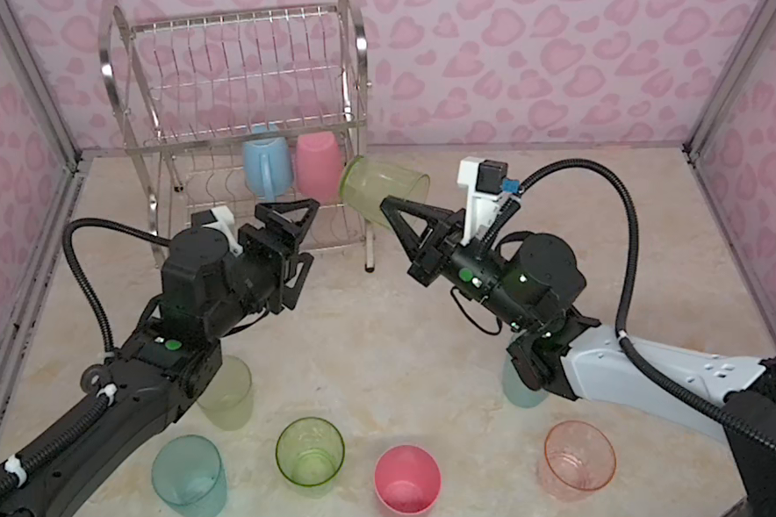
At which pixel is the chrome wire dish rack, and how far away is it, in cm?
(273, 79), 117.3 cm
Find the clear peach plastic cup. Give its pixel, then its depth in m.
(577, 459), 0.858 m
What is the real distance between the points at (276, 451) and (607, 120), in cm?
84.3
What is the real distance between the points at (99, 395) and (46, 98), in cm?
75.9
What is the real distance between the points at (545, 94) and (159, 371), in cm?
86.0
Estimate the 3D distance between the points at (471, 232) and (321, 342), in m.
0.370
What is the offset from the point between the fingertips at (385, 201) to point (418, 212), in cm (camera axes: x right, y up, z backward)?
3.5, -1.3, 2.9
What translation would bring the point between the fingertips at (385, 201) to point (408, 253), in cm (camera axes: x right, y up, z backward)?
2.5, -5.9, 1.9
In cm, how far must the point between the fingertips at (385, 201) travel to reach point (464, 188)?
10.4
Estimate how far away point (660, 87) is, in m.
1.166
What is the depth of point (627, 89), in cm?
117.4
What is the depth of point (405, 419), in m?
0.907
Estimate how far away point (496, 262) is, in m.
0.706
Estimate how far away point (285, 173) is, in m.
1.061
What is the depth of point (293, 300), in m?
0.781
